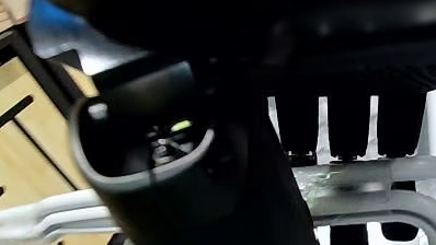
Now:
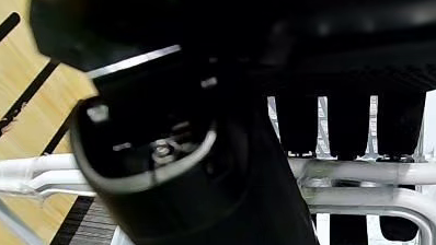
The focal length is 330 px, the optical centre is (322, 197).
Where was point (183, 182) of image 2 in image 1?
on the gripper
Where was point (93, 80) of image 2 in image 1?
on the gripper
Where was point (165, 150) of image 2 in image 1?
on the gripper
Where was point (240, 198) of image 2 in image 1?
on the gripper
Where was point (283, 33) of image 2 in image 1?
on the gripper
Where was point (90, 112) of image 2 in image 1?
on the gripper
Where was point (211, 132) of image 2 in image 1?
on the gripper
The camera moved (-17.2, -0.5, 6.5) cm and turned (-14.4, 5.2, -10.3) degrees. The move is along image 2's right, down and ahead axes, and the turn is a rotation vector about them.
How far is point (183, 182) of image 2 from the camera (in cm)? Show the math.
Match in image 1: it moves with the camera, so can't triangulate
Depth ≈ 5.2 cm
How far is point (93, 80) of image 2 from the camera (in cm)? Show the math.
Match in image 1: it moves with the camera, so can't triangulate
Depth ≈ 5.7 cm
